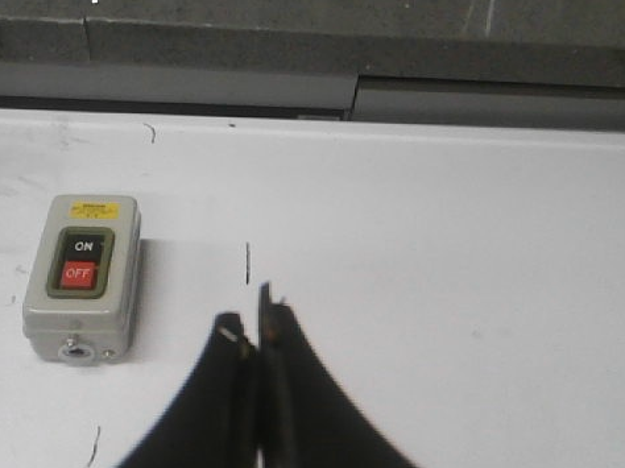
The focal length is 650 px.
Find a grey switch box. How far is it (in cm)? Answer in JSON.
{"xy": [79, 306], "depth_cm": 36.1}
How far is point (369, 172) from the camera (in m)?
0.53
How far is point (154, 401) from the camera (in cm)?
37.6
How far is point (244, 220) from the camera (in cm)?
48.3
